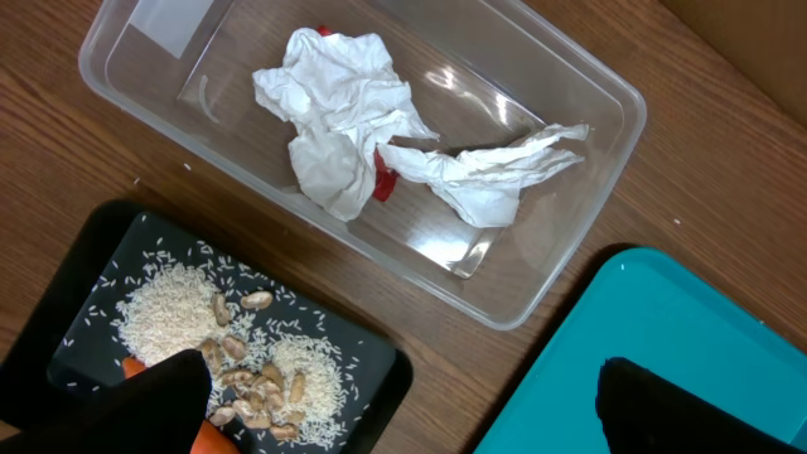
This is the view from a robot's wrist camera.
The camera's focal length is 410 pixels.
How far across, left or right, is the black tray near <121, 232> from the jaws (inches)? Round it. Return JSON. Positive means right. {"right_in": -9}
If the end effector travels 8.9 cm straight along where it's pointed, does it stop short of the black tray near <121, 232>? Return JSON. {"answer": true}
